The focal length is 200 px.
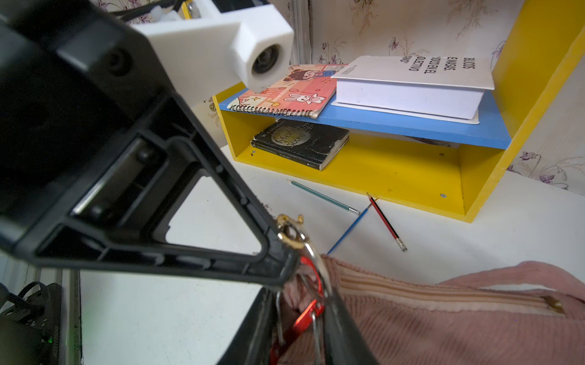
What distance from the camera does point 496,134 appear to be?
260 millimetres

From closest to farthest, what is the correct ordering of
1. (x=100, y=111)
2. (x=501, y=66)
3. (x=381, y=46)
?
(x=100, y=111) < (x=501, y=66) < (x=381, y=46)

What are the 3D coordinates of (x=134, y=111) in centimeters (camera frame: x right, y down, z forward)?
(-5.1, -2.1, 6.5)

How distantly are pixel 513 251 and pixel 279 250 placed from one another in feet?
1.29

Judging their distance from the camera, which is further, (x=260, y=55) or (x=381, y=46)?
(x=381, y=46)

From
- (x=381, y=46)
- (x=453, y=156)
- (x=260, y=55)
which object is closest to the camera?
(x=260, y=55)

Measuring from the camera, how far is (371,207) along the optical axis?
37.8cm

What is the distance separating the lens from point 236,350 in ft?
0.21

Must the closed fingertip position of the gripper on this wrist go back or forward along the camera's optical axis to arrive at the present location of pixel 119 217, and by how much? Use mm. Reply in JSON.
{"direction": "back", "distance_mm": 26}

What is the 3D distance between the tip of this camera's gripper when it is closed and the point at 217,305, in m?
0.24

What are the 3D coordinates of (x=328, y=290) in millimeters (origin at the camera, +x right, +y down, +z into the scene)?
(14, 41, 83)

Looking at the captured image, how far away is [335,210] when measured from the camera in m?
0.38

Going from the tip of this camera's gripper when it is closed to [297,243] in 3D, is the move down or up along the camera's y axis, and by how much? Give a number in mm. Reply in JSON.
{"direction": "up", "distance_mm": 27}

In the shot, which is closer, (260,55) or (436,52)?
(260,55)

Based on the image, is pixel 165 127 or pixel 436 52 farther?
pixel 436 52

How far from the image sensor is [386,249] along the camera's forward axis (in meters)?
0.32

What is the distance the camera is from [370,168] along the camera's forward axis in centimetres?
44.2

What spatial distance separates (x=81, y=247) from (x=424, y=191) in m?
0.44

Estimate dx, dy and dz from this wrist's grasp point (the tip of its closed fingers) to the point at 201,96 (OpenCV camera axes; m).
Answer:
(-0.054, -0.096, 0.021)

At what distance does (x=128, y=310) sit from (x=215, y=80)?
344mm

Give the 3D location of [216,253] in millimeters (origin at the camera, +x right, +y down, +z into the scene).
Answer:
(-28, 24, 74)

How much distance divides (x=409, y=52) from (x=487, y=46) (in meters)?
0.14

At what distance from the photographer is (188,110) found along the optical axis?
0.07 meters

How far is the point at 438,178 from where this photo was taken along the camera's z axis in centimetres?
39.9

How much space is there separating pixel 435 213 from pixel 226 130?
45.2 centimetres

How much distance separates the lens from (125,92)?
0.199 ft

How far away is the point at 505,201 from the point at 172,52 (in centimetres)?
51.1
